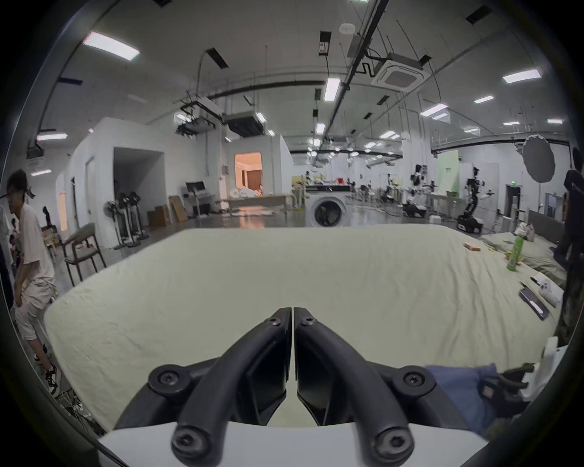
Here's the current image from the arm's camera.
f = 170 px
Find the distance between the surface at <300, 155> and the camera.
about 7.672 m
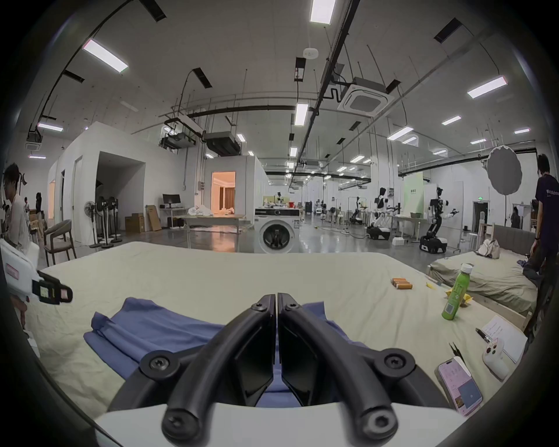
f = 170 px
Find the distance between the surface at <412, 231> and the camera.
about 4.384 m
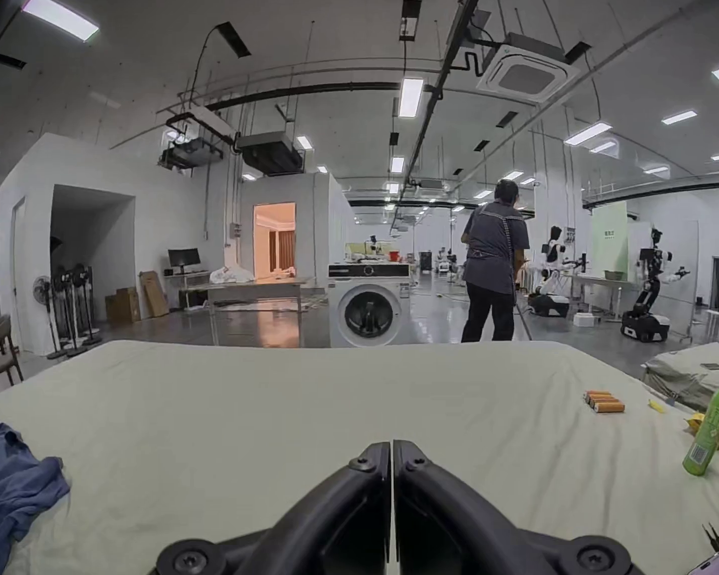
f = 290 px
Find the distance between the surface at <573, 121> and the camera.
about 5.228 m
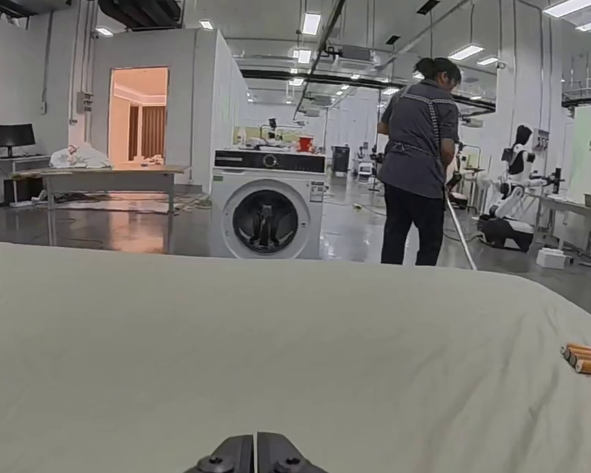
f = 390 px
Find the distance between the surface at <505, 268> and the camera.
about 3.481 m
